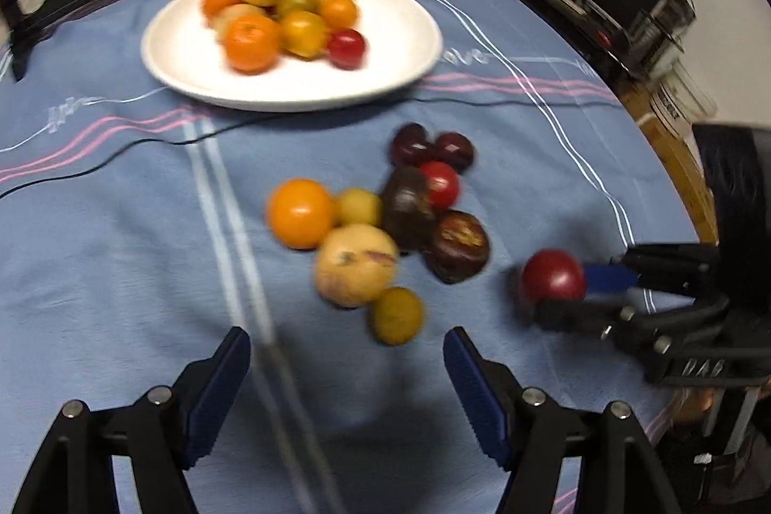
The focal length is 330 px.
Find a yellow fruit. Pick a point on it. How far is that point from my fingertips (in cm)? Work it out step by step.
Where the fingertips would meet: pixel (344, 329), depth ≈ 13.1 cm
Yellow fruit: pixel (397, 316), depth ≈ 14.8 cm
Ahead = object depth − fingertip depth = 14.8 − 13.1 = 1.7 cm
Right of the fingertips ≈ 2.5 cm
Down from the fingertips ≈ -0.1 cm
Distance = √(ahead² + right² + down²) = √(1.7² + 2.5² + (-0.1)²) = 3.0 cm
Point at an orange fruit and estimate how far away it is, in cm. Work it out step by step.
Pixel: (299, 208)
Opposite edges: (276, 237), (325, 188)
Size in pixels = √((325 − 276)² + (237 − 188)²) = 69 px
Physical size ≈ 3.5 cm
Distance from the camera = focal length × physical size ÷ size in pixels = 330 × 3.5 ÷ 69 = 16.7 cm
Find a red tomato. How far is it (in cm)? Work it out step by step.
Pixel: (444, 186)
Opposite edges: (435, 161), (449, 207)
Size in pixels = √((449 − 435)² + (207 − 161)²) = 48 px
Physical size ≈ 2.8 cm
Distance from the camera = focal length × physical size ÷ size in pixels = 330 × 2.8 ÷ 48 = 19.2 cm
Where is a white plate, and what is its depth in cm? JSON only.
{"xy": [181, 52], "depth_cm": 21.4}
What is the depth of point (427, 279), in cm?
18.0
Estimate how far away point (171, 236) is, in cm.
16.7
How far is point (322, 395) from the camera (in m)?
0.15
